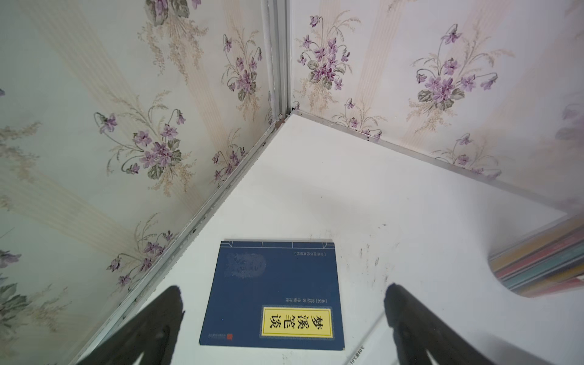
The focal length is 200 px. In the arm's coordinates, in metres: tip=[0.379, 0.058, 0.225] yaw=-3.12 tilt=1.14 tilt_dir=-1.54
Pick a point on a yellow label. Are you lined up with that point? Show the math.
Yellow label: pixel (284, 322)
Spot straight below the gripper: (292, 332)
Error right in the picture ~ -0.010 m
Error up in the picture ~ 0.010 m
Picture right, in the arm's axes = (cos(yaw), sin(yaw)) = (cos(-3.12), sin(-3.12)) = (-1.000, -0.022)
Picture up, in the arm's axes = (-sin(yaw), cos(yaw)) = (0.022, -1.000)
Move = error right * picture right + error up * picture up = -0.010 * (-1.000, -0.022) + 0.010 * (0.022, -1.000) = (0.010, -0.010) m
New position = tip + move = (0.379, 0.058) + (0.010, -0.010) = (0.389, 0.048) m
Distance to move = sqrt(0.010**2 + (-0.010)**2) = 0.014 m
Lined up (within 0.02 m)? 0.014 < 0.02, so yes
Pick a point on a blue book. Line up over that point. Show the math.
Blue book: pixel (274, 298)
Spot straight below the gripper: (292, 332)
Error right in the picture ~ -0.024 m
Error up in the picture ~ 0.037 m
Picture right, in the arm's axes = (cos(yaw), sin(yaw)) = (cos(-3.12), sin(-3.12)) = (-1.000, -0.022)
Picture up, in the arm's axes = (-sin(yaw), cos(yaw)) = (0.022, -1.000)
Move = error right * picture right + error up * picture up = -0.024 * (-1.000, -0.022) + 0.037 * (0.022, -1.000) = (0.025, -0.036) m
New position = tip + move = (0.379, 0.058) + (0.025, -0.036) = (0.404, 0.022) m
Distance to move = sqrt(0.025**2 + (-0.036)**2) = 0.044 m
Lined up before moving (within 0.02 m)? 0.044 >= 0.02, so no
